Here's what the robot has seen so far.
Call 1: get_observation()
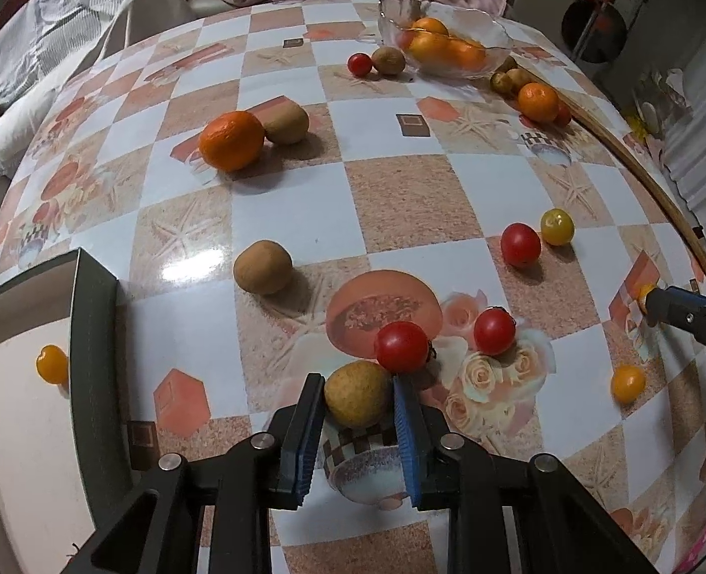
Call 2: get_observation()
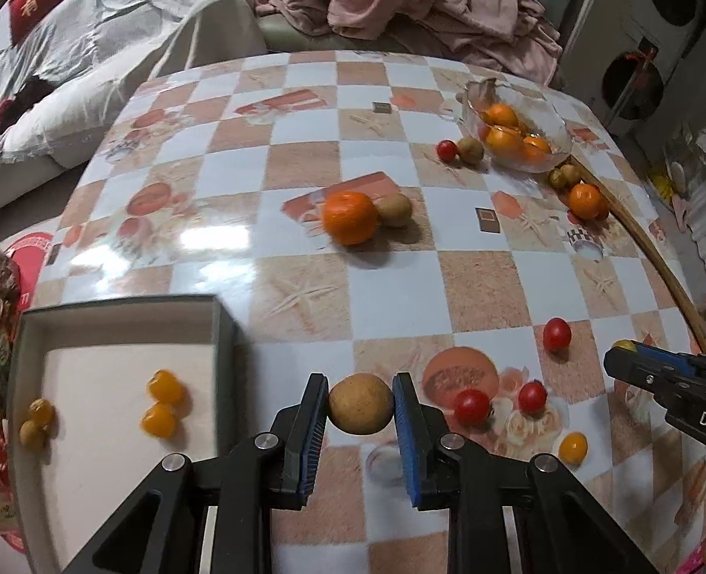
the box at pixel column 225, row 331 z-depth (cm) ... 16.8
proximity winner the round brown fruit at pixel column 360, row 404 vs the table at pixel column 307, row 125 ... round brown fruit
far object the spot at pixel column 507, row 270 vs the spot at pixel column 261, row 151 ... spot at pixel column 261, row 151
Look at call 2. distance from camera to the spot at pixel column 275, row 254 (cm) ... 21.6
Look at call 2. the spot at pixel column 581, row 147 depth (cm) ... 31.7
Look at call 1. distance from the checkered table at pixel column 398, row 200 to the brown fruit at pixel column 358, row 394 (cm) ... 10.7
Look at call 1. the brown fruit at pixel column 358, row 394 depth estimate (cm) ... 10.1
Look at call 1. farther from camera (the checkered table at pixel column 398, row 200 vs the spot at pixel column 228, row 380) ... checkered table at pixel column 398, row 200
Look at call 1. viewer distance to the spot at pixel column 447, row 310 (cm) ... 14.2
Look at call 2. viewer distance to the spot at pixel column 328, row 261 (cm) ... 21.5
